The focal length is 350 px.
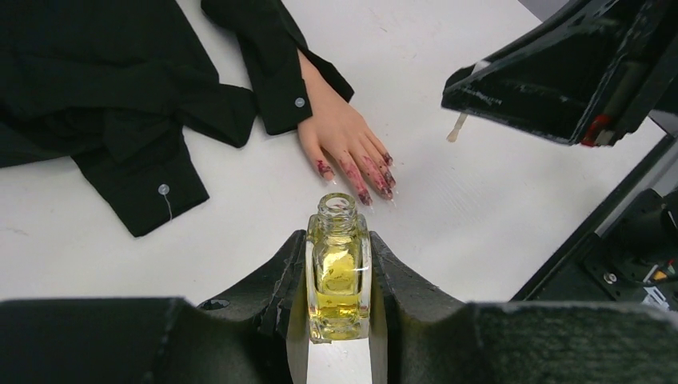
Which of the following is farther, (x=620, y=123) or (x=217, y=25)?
(x=217, y=25)

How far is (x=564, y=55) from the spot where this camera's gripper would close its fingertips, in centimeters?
16.1

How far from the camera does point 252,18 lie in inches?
17.51

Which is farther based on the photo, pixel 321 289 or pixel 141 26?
pixel 141 26

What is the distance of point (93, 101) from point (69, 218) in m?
0.128

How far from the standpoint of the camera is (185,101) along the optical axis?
41.0cm

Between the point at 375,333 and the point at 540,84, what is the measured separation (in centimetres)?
17.9

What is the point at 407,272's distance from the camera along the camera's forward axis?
0.319ft

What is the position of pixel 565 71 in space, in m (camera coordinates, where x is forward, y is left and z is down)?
(0.193, -0.125, -0.070)

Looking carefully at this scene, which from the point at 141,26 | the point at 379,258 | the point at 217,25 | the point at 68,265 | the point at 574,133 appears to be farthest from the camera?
the point at 217,25

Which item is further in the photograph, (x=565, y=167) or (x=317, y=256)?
(x=565, y=167)

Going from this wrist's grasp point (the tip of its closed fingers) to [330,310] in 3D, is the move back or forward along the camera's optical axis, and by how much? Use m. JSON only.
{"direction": "back", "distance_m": 0.035}

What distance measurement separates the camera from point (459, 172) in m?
0.477

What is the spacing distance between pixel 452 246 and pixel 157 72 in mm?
406

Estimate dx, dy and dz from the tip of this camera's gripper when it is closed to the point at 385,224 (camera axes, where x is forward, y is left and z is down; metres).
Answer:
(0.279, -0.053, 0.017)

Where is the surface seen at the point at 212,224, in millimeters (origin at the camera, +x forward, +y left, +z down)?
(392, 149, 33)

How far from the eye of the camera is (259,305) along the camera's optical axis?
7.1 centimetres

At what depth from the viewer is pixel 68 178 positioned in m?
0.383

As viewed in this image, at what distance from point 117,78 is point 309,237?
0.382m

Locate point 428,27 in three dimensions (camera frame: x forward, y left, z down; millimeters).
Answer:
(576, -141, -280)

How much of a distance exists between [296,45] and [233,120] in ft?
0.418

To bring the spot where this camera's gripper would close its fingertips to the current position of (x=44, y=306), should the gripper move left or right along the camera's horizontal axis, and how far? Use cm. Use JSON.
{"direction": "left", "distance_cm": 2.8}

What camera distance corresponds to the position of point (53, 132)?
37.5 cm

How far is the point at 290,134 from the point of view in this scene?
1.486 feet

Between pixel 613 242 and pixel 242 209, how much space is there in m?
0.494

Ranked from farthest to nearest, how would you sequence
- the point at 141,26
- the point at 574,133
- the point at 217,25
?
the point at 217,25, the point at 141,26, the point at 574,133

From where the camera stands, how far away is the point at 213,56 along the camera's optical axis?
477 millimetres
